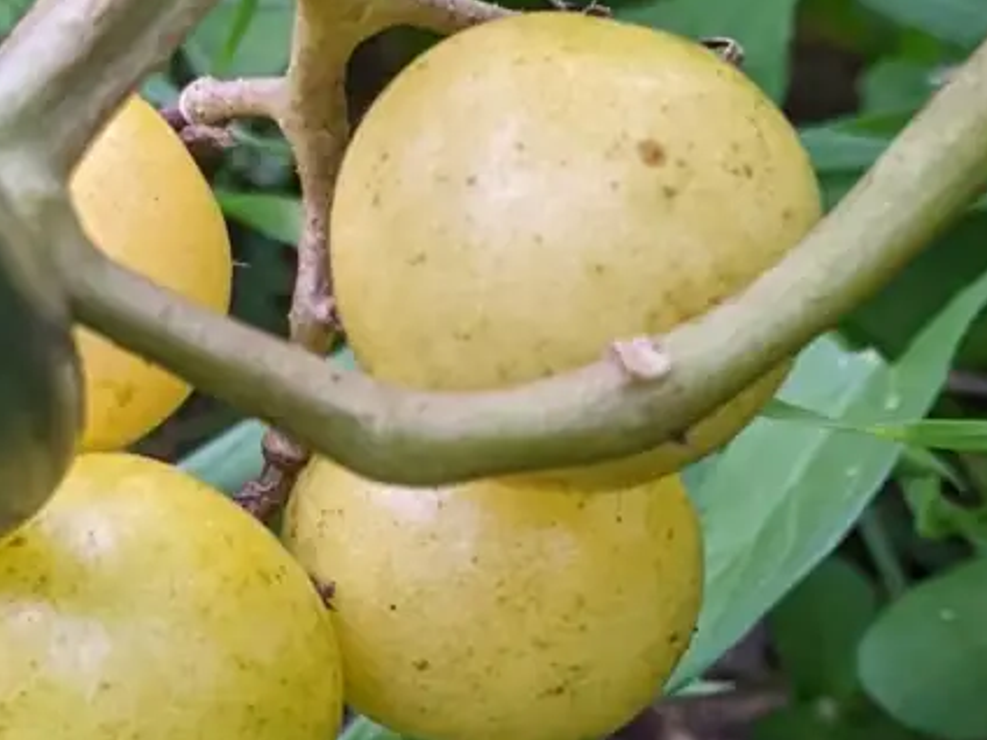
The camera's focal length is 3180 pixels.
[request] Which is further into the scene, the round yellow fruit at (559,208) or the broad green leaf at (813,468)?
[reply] broad green leaf
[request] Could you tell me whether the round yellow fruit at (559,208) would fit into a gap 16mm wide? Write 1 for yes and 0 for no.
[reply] 0
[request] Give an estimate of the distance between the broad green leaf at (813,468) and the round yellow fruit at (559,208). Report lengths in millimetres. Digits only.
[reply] 109
